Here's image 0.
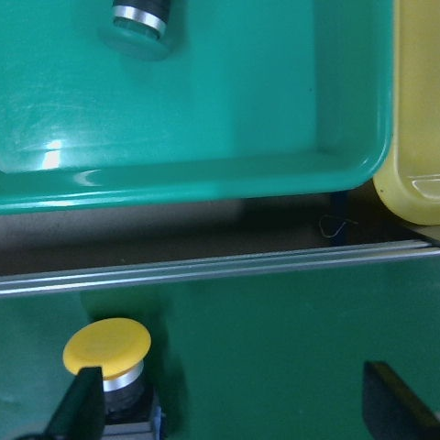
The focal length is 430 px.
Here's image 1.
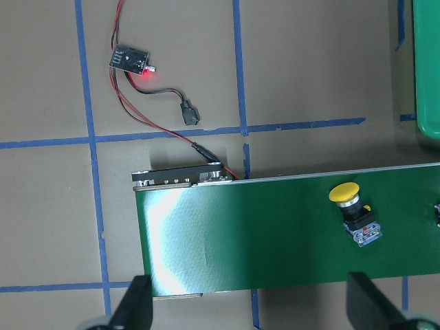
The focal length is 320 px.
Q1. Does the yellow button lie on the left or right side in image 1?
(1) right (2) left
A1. (1) right

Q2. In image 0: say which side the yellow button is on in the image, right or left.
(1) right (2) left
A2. (2) left

